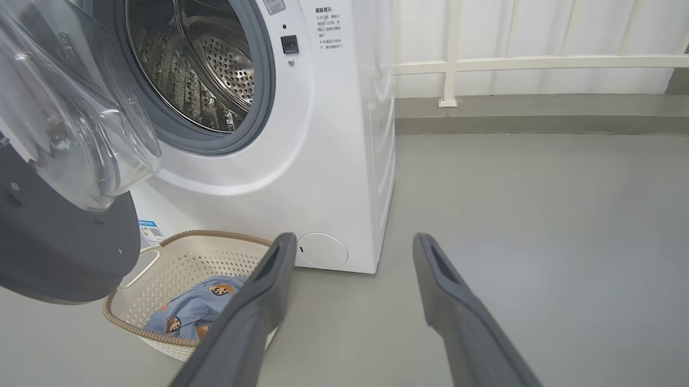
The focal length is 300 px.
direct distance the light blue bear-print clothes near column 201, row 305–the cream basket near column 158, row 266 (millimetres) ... 155
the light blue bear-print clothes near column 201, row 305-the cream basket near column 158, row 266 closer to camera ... light blue bear-print clothes
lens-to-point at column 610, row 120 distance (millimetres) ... 969
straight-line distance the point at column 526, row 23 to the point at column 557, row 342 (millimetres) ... 1020
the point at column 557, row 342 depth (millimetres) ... 468
